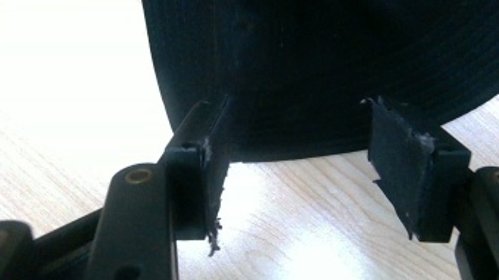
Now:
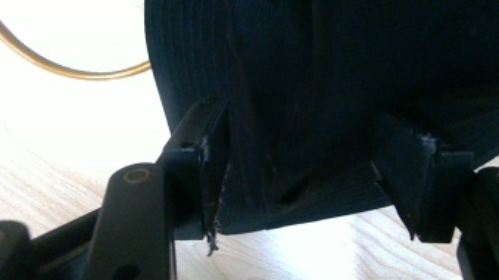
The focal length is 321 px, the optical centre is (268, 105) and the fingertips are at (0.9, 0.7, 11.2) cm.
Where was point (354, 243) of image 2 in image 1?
[341, 192]
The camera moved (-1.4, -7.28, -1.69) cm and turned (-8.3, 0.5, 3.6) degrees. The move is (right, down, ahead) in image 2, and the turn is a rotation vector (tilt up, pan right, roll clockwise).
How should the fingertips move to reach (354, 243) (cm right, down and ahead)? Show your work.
Match in image 1: (341, 192)
Lens distortion: small
Without the rotation = (341, 192) rotated by (8.3, -0.5, -3.6) degrees = (340, 139)
Parallax in y = 139 - 243 = -104 px
Pixels from centre = 139 - 105 = 34 px
Depth = (focal length * move down - pixels from centre * move ahead) / parallax = (321 * (-7.28) - 34 * (-1.69)) / (-104) = (-2336.88 - (-57.46)) / (-104) = -2279.42 / (-104) = 21.9 cm
Right of the camera = (x - centre x) * depth / focal length = (354 - 268) * 21.9 / 321 = 5.9 cm
Down from the camera = (y - centre y) * depth / focal length = (243 - 105) * 21.9 / 321 = 9.4 cm
From the fingertips = (right, down, depth) - fingertips = (5.9, 9.4, 21.9) - (0.9, 0.7, 11.2) = (5.0, 8.7, 10.7) cm
Would closing now pinch that exact spot? no
